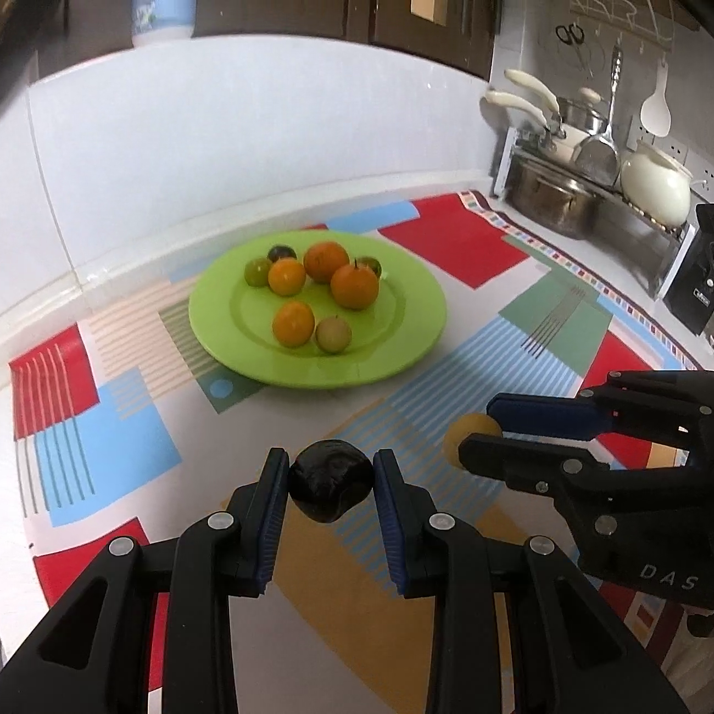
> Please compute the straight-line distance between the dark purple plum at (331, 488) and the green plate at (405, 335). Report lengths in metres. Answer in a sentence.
The Euclidean distance from the dark purple plum at (331, 488) to the green plate at (405, 335) measures 0.173 metres.
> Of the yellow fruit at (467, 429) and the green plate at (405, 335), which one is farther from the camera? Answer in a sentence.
Of the green plate at (405, 335) and the yellow fruit at (467, 429), the one sitting further away is the green plate.
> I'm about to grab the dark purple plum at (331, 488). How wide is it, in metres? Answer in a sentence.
Side to side, the width of the dark purple plum at (331, 488) is about 0.030 metres.
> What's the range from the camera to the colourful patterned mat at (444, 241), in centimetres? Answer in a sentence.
In this image, the depth of the colourful patterned mat at (444, 241) is roughly 39.7 centimetres.
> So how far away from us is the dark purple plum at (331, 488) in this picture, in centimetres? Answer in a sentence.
The range from the camera to the dark purple plum at (331, 488) is 10.7 centimetres.
